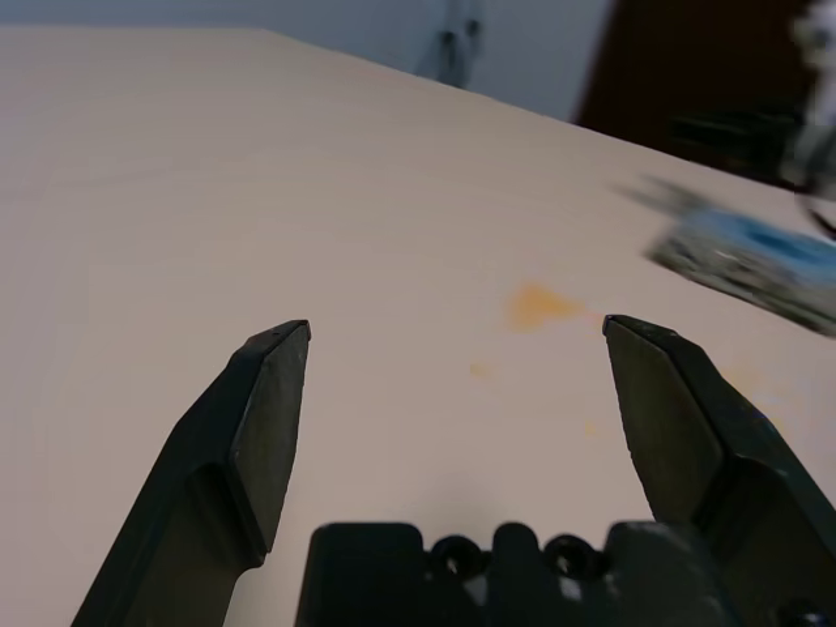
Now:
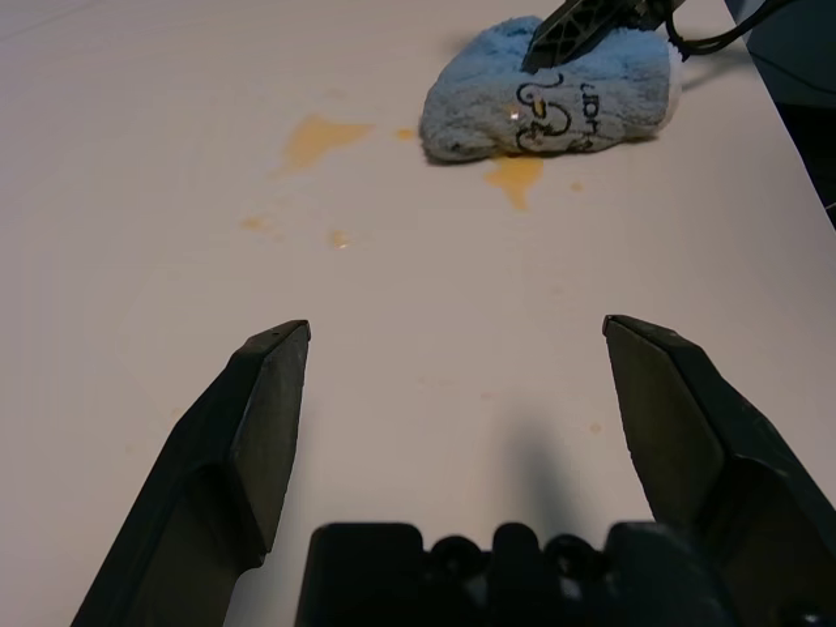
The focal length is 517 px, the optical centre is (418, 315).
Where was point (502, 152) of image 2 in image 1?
hidden
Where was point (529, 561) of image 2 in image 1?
on the gripper
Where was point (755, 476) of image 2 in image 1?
on the gripper
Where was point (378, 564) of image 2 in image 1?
on the gripper
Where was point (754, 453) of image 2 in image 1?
on the gripper
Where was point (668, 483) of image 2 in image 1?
on the gripper
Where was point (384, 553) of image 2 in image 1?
on the gripper
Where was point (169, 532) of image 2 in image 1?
on the gripper
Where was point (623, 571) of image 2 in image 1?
on the gripper
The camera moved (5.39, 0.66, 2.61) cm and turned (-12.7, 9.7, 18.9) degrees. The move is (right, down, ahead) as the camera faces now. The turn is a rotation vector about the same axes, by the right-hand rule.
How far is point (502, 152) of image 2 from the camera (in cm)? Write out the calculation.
Same point in image 1: hidden, so can't triangulate
Depth by eye ≈ 29.6 cm
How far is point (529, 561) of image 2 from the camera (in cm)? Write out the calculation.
Same point in image 1: it moves with the camera, so can't triangulate
Depth by eye ≈ 6.0 cm
